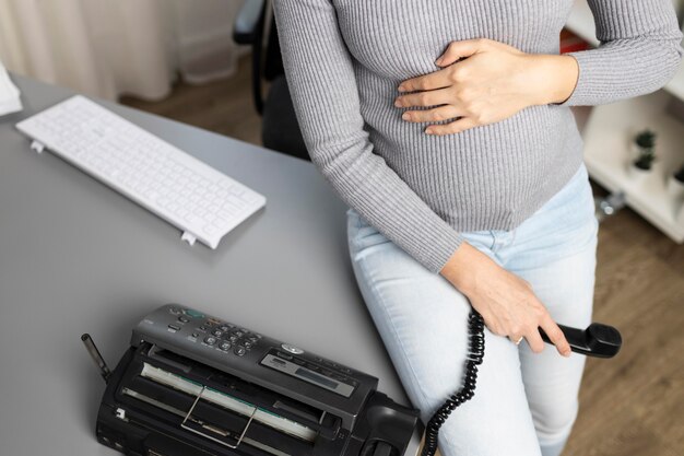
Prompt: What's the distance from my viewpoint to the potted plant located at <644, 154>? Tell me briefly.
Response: Close to 8.0 ft.

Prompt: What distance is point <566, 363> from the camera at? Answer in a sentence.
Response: It's roughly 5.0 ft from the lens.

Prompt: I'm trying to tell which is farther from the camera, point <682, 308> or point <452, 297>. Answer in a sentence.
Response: I'd go with point <682, 308>.

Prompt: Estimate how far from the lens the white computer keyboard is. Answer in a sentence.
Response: Its depth is about 5.1 ft.

